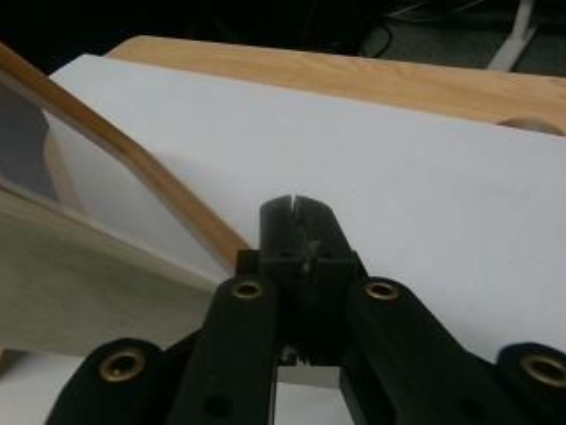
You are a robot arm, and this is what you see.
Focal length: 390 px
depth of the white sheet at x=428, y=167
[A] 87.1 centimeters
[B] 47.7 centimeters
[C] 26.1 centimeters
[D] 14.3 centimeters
[C] 26.1 centimeters
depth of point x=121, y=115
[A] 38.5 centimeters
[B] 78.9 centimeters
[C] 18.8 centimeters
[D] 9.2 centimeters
[A] 38.5 centimeters
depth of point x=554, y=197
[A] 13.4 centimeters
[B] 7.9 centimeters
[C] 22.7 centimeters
[C] 22.7 centimeters
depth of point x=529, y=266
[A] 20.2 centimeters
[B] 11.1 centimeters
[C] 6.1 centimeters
[A] 20.2 centimeters
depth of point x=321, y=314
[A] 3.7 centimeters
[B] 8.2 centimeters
[B] 8.2 centimeters
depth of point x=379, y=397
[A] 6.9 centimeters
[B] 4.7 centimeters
[A] 6.9 centimeters
